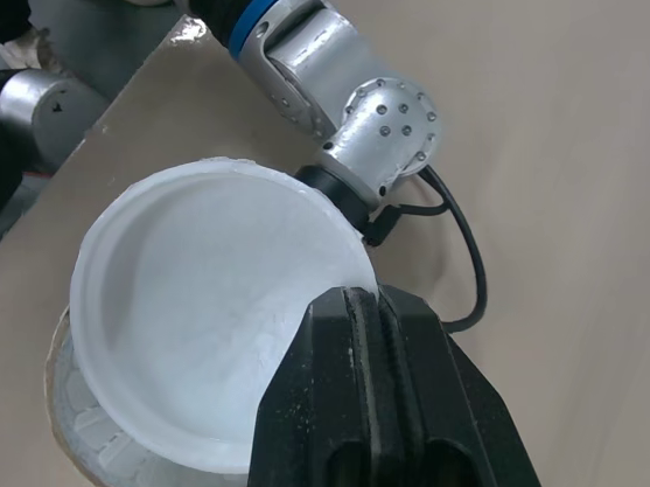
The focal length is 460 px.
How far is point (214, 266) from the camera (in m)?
0.11
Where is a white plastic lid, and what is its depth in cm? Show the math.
Position in the image: (201, 269)
Endpoints: (116, 423), (290, 177)
Apparent size = √((290 - 116)² + (423 - 177)²) = 301 px
True size ≈ 6.9 cm
Depth = focal length · true size / apparent size = 460 · 6.9 / 301 = 10.5 cm
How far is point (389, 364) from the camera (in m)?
0.07
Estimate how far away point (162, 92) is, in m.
0.29
